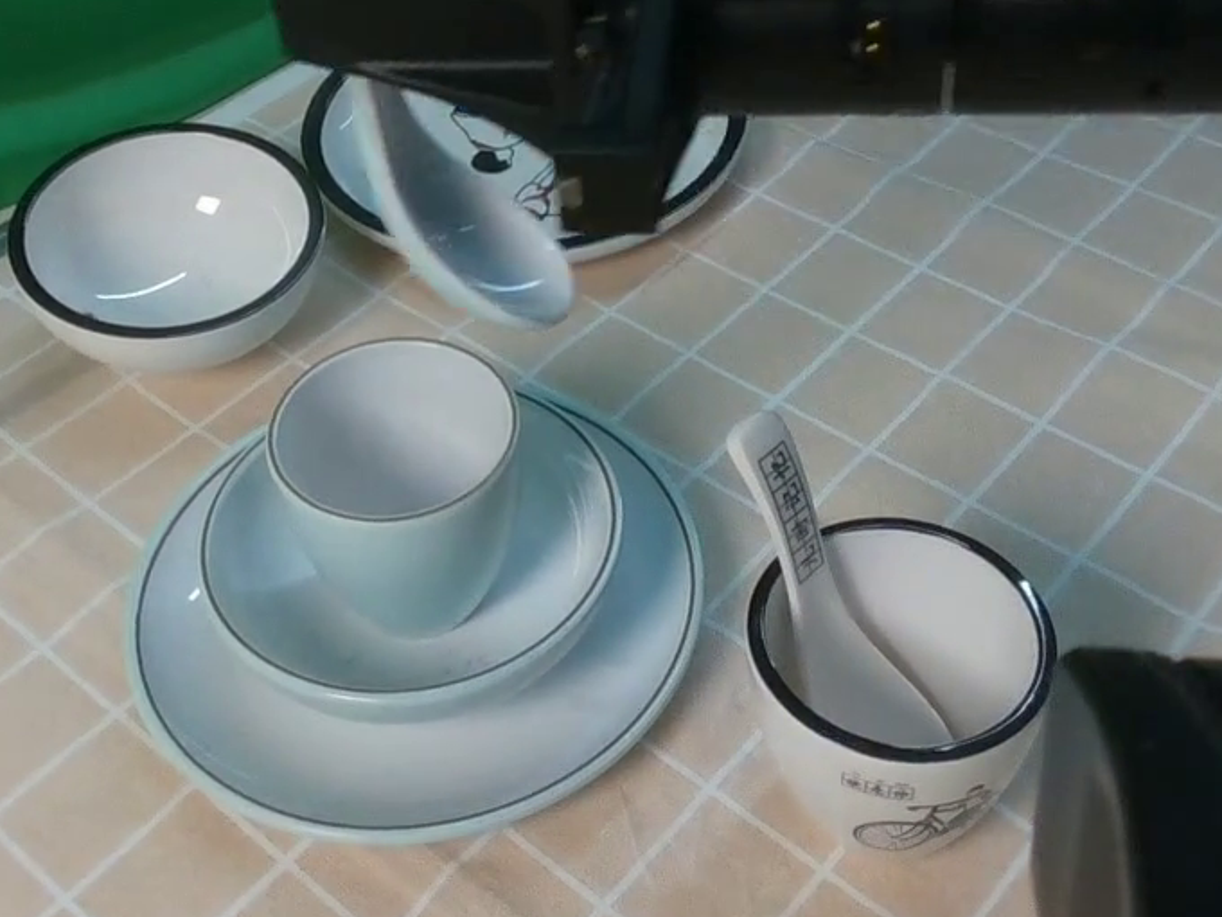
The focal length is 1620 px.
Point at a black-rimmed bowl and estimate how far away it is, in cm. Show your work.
Location: (169, 241)
Edges: (11, 271), (324, 226)
Size in the image = √((324 − 11)² + (271 − 226)²) = 316 px
Physical size ≈ 11.1 cm
Distance = focal length × physical size ÷ size in the image = 1620 × 11.1 ÷ 316 = 56.9 cm
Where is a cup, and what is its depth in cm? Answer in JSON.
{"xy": [392, 468], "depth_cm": 48.7}
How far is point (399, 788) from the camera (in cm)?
46.3
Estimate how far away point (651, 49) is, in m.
0.303
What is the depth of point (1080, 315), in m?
0.611
